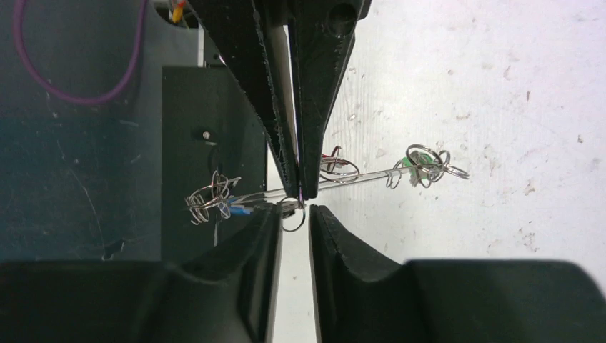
Operator: To close the horizontal gap between the red tag at (330, 158) and the gripper by moving only the gripper, should it be shifted right or left?
A) right B) left
Robot: A
Operator: Suppose a robot must pull the green tag at (416, 164), not push it, so it ends up further off-centre in the image. Which side of the green tag at (416, 164) should the gripper hold, right or left?
A) right B) left
Robot: A
